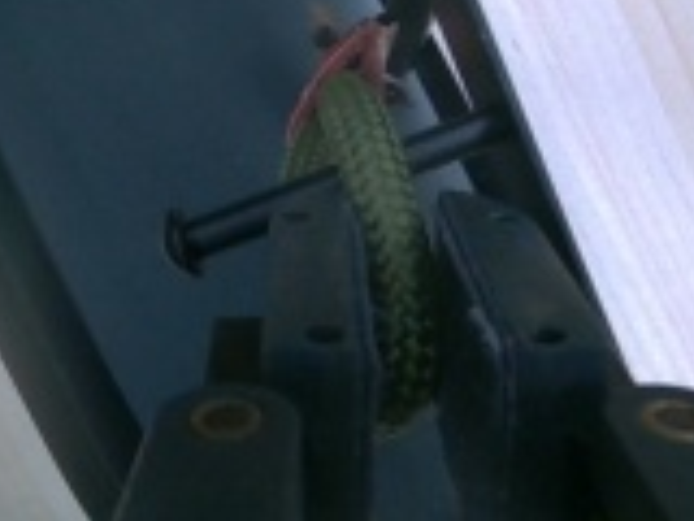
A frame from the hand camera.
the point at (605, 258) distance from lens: 30 centimeters
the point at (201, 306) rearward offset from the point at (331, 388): 23 centimeters
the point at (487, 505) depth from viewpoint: 8 centimeters
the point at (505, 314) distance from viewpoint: 8 centimeters
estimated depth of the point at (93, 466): 30 centimeters
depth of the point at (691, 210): 30 centimeters
